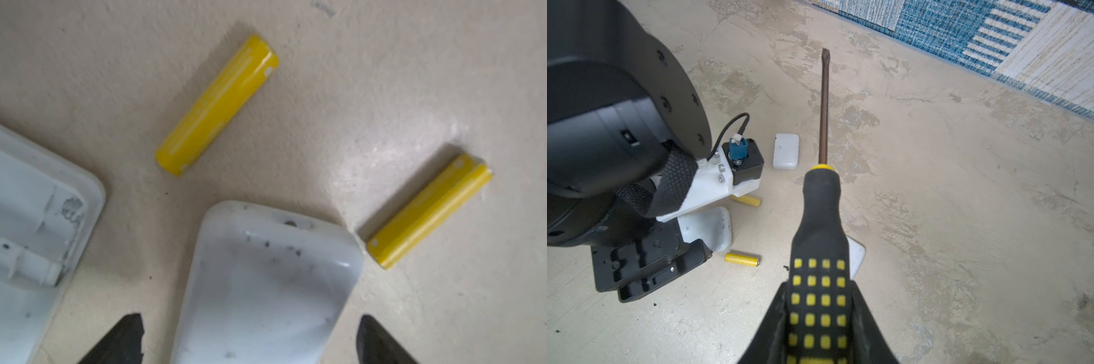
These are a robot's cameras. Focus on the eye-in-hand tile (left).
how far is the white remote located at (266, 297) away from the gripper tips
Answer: 0.6 inches
